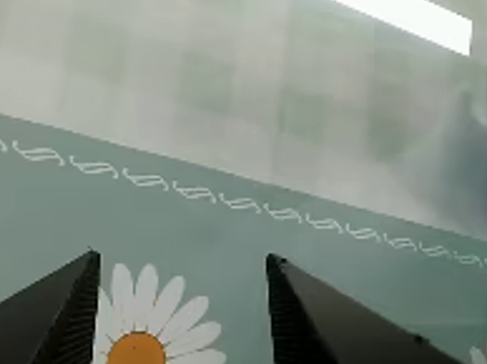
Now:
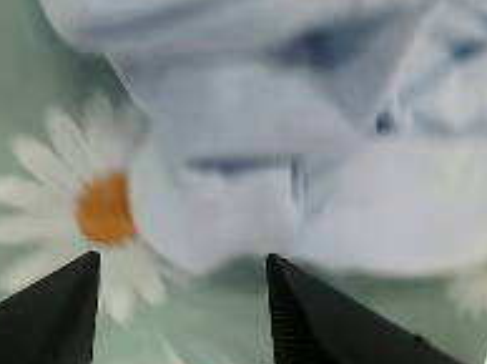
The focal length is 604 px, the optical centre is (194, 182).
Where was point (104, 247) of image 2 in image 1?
out of view
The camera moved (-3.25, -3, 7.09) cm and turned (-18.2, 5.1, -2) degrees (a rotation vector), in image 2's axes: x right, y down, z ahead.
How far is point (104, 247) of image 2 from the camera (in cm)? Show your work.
Same point in image 1: out of view, so can't triangulate
Depth by eye ≈ 29.8 cm
